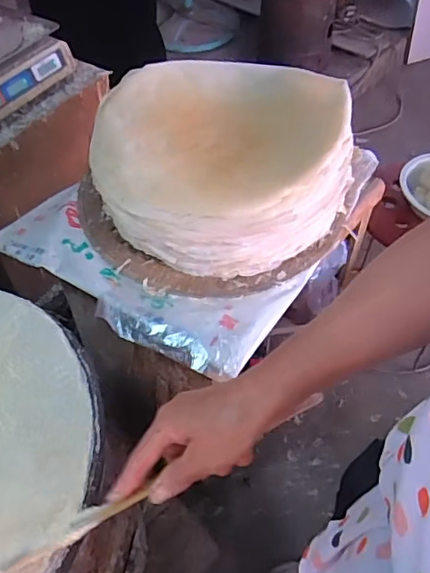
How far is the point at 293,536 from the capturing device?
1.199 metres

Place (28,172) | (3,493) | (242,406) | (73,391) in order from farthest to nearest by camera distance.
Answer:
(28,172) > (73,391) > (3,493) > (242,406)

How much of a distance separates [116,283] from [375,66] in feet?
6.430

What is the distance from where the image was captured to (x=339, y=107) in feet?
2.493

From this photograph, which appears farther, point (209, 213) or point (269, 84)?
point (269, 84)

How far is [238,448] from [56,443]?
0.196 meters

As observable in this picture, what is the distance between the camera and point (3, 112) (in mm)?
1079

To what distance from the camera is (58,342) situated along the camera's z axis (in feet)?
1.786

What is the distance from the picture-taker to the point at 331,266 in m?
0.966

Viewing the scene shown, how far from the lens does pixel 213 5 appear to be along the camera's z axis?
2.424m

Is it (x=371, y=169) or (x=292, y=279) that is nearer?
(x=292, y=279)

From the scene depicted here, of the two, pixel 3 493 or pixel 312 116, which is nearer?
pixel 3 493

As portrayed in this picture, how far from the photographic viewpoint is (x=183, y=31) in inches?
90.75

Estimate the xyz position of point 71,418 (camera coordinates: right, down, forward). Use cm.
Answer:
(-13.7, 12.6, 49.4)

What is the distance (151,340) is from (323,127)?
392mm

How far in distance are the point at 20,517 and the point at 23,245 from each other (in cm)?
48.9

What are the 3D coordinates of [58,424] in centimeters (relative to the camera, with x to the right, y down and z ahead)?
(-14.7, 13.0, 48.9)

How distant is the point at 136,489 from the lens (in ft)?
1.328

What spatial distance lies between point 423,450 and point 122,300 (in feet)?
1.734

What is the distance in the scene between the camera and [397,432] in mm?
417

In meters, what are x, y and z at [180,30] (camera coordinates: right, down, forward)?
(-0.153, -1.120, 2.271)

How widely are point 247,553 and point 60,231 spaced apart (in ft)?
2.707

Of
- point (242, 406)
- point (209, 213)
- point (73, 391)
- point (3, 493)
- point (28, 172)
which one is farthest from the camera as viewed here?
point (28, 172)
